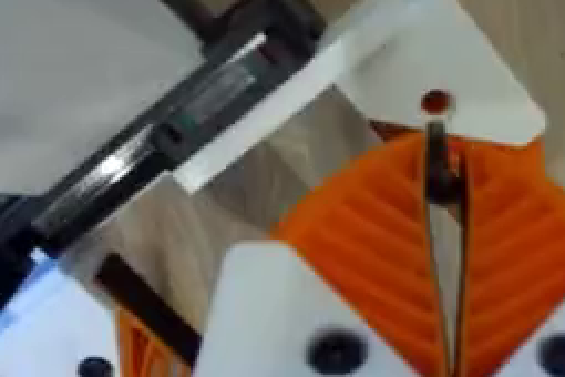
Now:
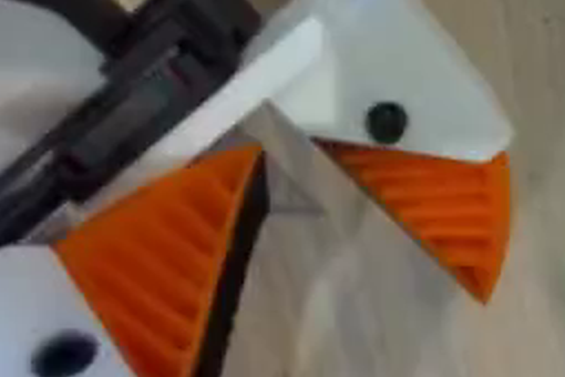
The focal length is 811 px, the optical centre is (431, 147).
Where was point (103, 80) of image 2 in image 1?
[202, 60]
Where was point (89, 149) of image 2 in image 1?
[187, 120]
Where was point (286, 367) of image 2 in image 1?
out of view
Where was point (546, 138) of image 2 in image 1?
[564, 166]
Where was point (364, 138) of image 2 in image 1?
[416, 122]
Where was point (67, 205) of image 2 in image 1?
[166, 173]
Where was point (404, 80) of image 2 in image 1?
[454, 71]
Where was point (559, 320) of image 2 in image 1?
out of view
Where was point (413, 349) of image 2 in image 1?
hidden
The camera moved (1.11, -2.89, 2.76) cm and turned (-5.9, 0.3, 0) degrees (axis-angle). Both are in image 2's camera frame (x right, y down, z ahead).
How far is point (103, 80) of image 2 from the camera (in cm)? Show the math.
In image 1: (202, 60)
Lens distortion: small
Without the rotation = (202, 60) rotated by (5.9, -0.3, 0) degrees = (194, -26)
Disparity in y = -26 − 80 = -106 px
Pixels from centre = -26 − 147 = -173 px
Depth = (focal length × move down − pixels from centre × move ahead) ÷ disparity = (811 × (-2.89) − (-173) × 2.76) ÷ (-106) = (-2343.79 − (-477.48)) ÷ (-106) = -1866.31 ÷ (-106) = 17.6 cm
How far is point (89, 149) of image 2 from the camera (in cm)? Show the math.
In image 1: (187, 120)
Lens distortion: small
Without the rotation = (187, 120) rotated by (5.9, -0.3, 0) degrees = (180, 36)
Disparity in y = 36 − 149 = -113 px
Pixels from centre = 36 − 147 = -111 px
Depth = (focal length × move down − pixels from centre × move ahead) ÷ disparity = (811 × (-2.89) − (-111) × 2.76) ÷ (-113) = (-2343.79 − (-306.36)) ÷ (-113) = -2037.43 ÷ (-113) = 18.0 cm
